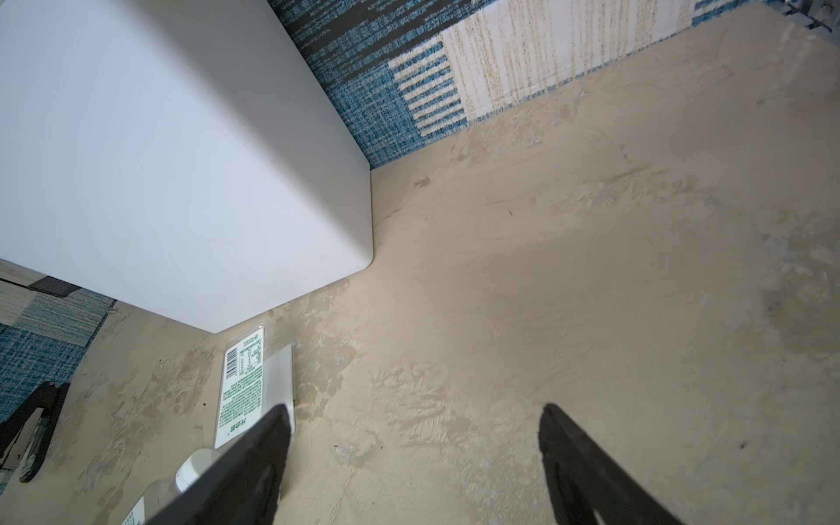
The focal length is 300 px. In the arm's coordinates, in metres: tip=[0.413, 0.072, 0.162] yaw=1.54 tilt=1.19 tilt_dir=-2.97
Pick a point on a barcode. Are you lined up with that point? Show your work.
Barcode: at (232, 363)
Going straight down, the gripper lands at: (507, 470)
Error right in the picture: about -0.253 m
Error up in the picture: about 0.093 m
Picture right, in the arm's axes = (cos(yaw), sin(yaw)) = (cos(1.54), sin(1.54)) = (0.031, 1.000)
Picture up, in the arm's axes = (-sin(yaw), cos(yaw)) = (-1.000, 0.031)
Move = error right * picture right + error up * picture up = -0.253 * (0.031, 1.000) + 0.093 * (-1.000, 0.031) = (-0.101, -0.250) m
Target = tip + move = (0.413, 0.072) + (-0.101, -0.250) = (0.312, -0.178) m
Distance to move = sqrt((-0.101)^2 + (-0.250)^2) = 0.270 m
Lined up (within 0.02 m)? 0.270 >= 0.02, so no
